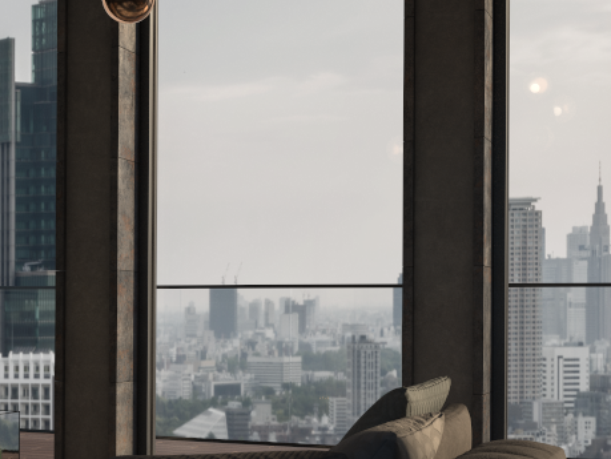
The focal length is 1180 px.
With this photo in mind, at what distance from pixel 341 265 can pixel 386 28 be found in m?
1.22

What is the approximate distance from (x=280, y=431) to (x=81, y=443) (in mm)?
1079

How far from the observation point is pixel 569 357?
18.9ft

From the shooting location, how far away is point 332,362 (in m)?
6.11

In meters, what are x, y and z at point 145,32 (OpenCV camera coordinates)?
(-0.89, -1.09, 6.53)

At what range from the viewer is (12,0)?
22.5 feet

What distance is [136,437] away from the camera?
636 centimetres

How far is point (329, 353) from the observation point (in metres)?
6.12

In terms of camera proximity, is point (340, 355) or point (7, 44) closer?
point (340, 355)

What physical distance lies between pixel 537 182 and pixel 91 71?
7.89 ft

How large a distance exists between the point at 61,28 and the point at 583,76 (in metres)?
2.72

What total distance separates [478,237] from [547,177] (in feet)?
1.66

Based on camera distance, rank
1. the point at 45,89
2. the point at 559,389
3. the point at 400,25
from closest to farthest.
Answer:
the point at 559,389, the point at 400,25, the point at 45,89

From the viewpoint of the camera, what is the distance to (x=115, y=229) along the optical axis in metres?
6.22

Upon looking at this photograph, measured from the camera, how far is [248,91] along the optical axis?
6.36 metres

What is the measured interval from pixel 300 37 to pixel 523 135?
1272 millimetres

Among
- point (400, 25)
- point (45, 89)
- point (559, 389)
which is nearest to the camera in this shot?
point (559, 389)

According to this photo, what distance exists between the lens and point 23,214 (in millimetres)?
6741

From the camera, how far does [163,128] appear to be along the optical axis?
21.3 feet

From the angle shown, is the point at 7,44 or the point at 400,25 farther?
the point at 7,44

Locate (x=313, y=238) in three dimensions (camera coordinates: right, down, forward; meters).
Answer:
(0.04, 0.05, 6.19)

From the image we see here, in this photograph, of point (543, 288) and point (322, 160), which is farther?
point (322, 160)

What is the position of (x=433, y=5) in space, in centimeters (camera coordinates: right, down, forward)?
(60, -106, 581)
